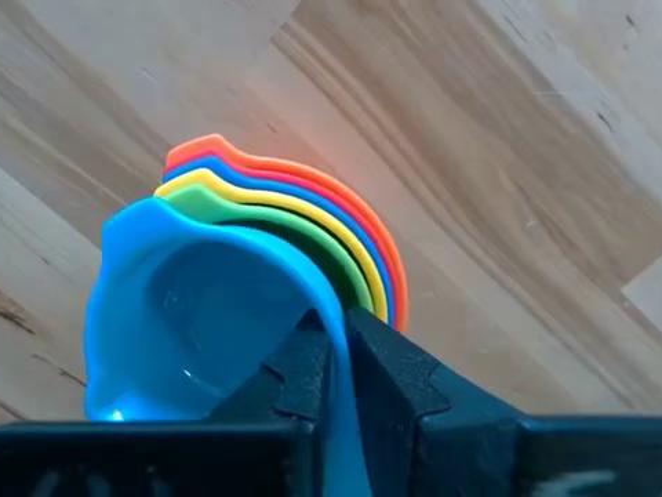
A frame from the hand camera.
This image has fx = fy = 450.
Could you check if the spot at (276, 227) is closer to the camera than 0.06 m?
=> No
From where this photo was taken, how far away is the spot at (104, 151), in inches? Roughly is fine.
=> 7
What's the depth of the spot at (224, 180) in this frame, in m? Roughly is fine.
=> 0.11
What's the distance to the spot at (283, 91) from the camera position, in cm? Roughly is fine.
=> 16
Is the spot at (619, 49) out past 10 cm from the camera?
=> Yes
